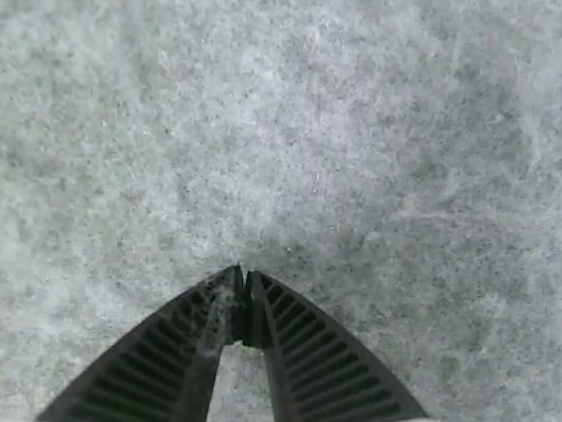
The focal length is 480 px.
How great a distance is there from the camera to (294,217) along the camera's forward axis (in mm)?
151

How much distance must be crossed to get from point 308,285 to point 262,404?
1.48 inches

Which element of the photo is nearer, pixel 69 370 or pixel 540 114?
pixel 69 370

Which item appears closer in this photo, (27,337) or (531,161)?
(27,337)

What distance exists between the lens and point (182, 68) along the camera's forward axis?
0.148 meters

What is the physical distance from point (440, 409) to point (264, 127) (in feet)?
0.344

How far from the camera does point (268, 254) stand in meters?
0.149

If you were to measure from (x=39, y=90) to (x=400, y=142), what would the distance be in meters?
0.111

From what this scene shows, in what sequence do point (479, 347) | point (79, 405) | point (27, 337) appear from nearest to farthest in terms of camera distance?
point (79, 405) < point (27, 337) < point (479, 347)

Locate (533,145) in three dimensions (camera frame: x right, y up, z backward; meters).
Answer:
(0.085, 0.022, -0.163)

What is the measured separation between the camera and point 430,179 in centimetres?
15.8

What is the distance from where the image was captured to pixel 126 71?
0.145 meters

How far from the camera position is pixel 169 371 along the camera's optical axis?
9.4 cm

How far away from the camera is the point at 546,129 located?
164 mm

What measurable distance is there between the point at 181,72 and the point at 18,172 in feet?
0.181

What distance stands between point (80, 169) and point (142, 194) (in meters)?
0.019

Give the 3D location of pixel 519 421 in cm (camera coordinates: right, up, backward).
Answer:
(7.7, -6.8, -15.8)

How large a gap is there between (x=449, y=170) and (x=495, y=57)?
42 mm

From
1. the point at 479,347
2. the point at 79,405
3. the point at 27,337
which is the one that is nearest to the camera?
the point at 79,405

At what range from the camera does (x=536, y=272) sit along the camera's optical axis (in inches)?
6.36

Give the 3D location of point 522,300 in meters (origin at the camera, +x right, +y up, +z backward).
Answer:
(0.080, -0.029, -0.160)

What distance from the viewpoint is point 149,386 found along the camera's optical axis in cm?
8.9
